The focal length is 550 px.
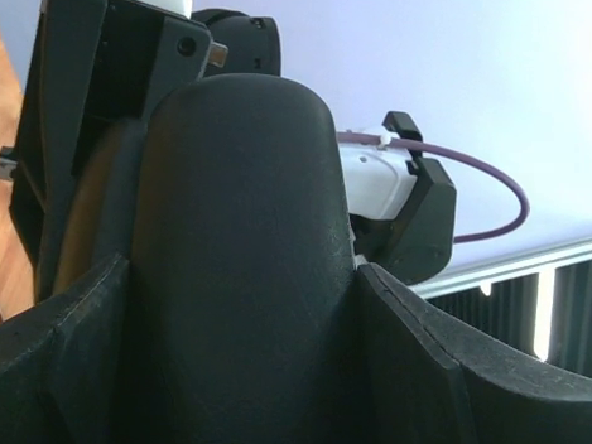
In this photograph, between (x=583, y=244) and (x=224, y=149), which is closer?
(x=224, y=149)

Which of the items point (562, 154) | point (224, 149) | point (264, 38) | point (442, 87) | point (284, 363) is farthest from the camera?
point (562, 154)

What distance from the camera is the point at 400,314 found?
106 millimetres

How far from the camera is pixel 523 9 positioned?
77.1 cm

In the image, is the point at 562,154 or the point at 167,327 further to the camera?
the point at 562,154

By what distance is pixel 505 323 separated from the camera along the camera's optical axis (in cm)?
392.2

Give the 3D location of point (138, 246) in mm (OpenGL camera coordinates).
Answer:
(-43, -7, -144)

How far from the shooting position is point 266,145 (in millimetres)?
146

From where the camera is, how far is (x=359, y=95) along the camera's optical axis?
0.79 m

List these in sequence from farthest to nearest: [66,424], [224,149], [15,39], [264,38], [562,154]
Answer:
[562,154] > [15,39] > [264,38] > [224,149] > [66,424]

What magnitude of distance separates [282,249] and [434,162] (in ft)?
1.05

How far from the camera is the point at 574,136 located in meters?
0.89

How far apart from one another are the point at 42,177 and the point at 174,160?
7.8 cm

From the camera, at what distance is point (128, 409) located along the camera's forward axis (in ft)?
0.41

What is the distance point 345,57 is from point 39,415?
2.403ft

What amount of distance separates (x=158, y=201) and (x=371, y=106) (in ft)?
2.26

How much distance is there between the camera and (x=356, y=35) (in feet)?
2.44

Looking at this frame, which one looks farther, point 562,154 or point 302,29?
point 562,154

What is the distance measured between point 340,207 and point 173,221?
0.05m

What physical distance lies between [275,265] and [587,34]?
850 millimetres

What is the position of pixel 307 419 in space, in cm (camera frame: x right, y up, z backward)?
(0.2, -4.3, -12.1)

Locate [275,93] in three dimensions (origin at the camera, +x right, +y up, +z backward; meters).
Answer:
(-0.006, 0.037, -0.156)

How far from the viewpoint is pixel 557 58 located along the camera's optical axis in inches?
32.27
